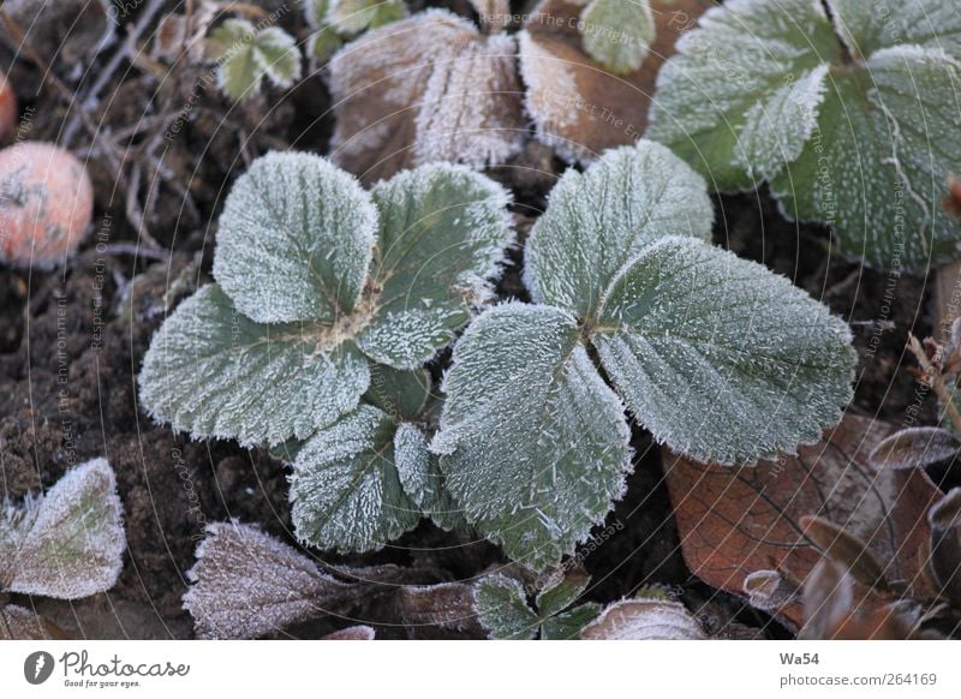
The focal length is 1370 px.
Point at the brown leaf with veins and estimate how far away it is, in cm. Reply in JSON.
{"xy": [793, 493], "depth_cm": 29.8}
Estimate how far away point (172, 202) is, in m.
0.33
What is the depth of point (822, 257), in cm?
31.1
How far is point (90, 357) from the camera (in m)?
0.32
